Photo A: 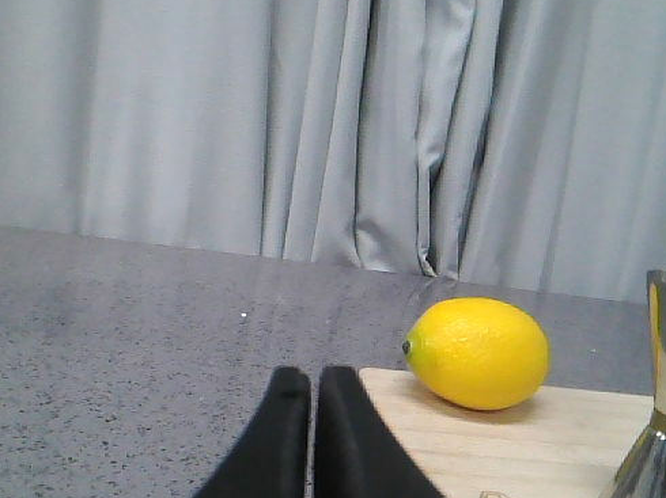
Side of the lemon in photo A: right.
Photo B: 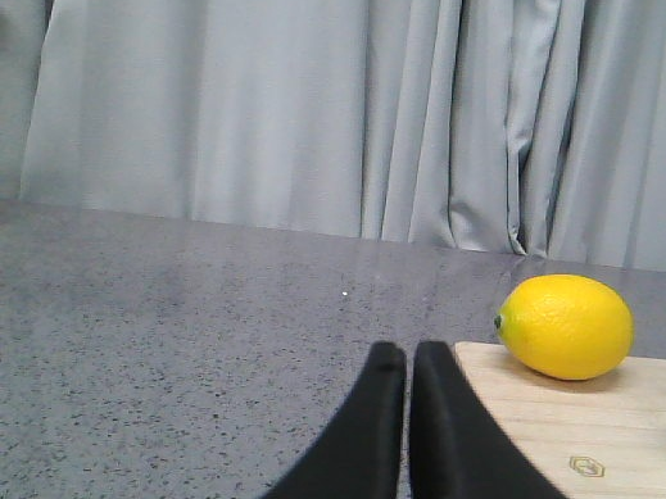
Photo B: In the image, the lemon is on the right.
